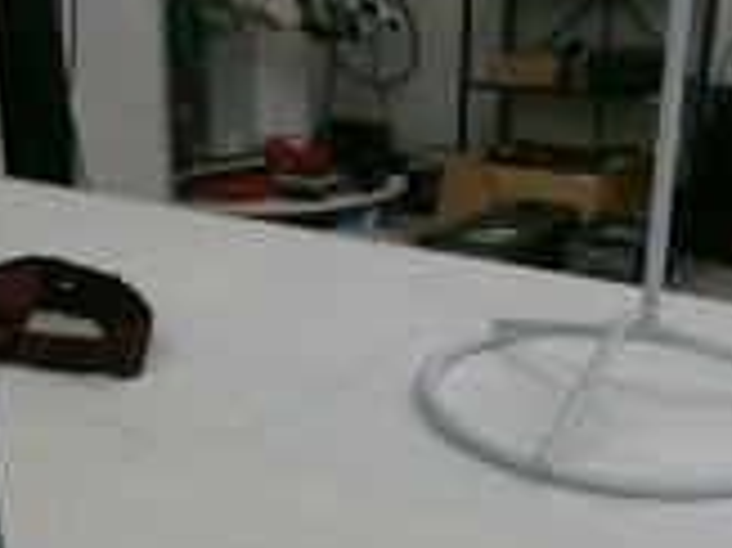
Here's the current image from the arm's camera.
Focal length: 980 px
What's nearer the camera in this picture, the spot at <38, 357> or the spot at <110, 532>?
=> the spot at <110, 532>
Depth ordering question: the spot at <321, 289> in front of the spot at <523, 92> relative to the camera? Write 1 for yes and 0 for no.
=> 1
Please estimate how far the spot at <321, 289> lies from the spot at <626, 119>. (Unit: m)
=> approximately 2.96 metres
Give me the direct distance from the spot at <110, 532> to the spot at <38, 357>. (Unit: m)
=> approximately 0.13 metres
Next, the distance between the spot at <455, 168> and the spot at <586, 119>. (Unit: m)
=> approximately 0.65 metres
I'd like the distance from the camera to the spot at <586, 119>. (Unit: m)
=> approximately 3.33 metres
From where this photo was taken, how far away is the spot at <455, 168> in m?
=> approximately 2.94 metres
